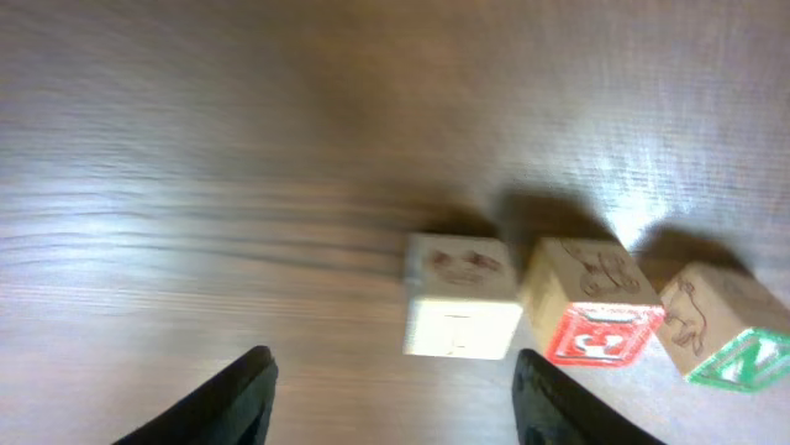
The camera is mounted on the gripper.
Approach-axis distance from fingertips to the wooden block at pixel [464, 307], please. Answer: 2.5 centimeters.
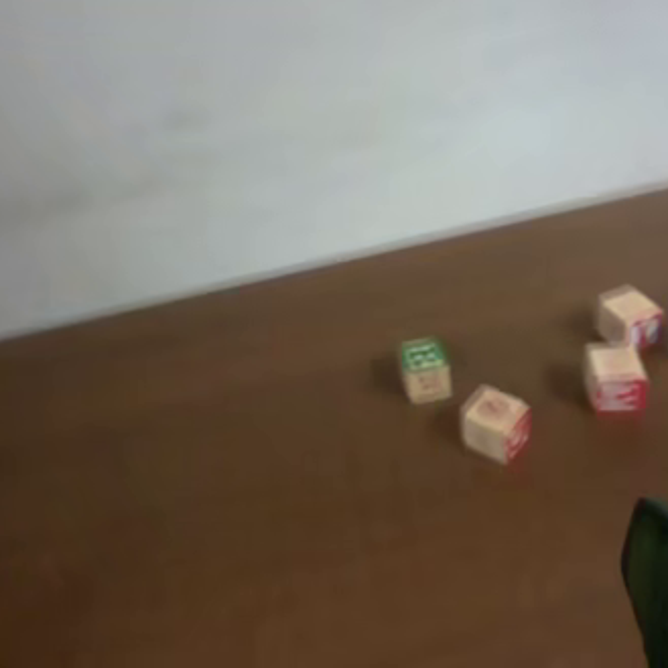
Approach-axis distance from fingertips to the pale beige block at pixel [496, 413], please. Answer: 27.1 centimeters.
